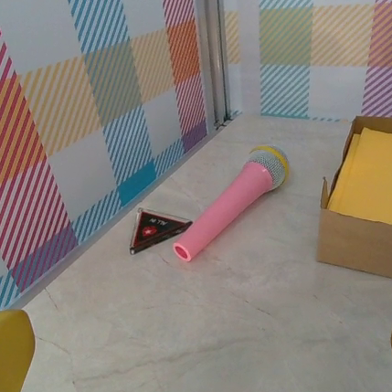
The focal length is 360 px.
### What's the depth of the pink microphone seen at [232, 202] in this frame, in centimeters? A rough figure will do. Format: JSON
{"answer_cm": 36}

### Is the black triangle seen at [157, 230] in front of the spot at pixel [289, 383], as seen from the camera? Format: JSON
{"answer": false}

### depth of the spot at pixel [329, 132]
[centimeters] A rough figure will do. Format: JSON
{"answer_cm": 53}

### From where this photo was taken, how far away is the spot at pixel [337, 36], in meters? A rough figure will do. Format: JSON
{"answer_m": 0.54}

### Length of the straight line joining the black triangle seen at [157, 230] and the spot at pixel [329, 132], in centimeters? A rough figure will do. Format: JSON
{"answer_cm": 32}

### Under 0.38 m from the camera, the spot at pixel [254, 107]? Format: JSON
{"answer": false}

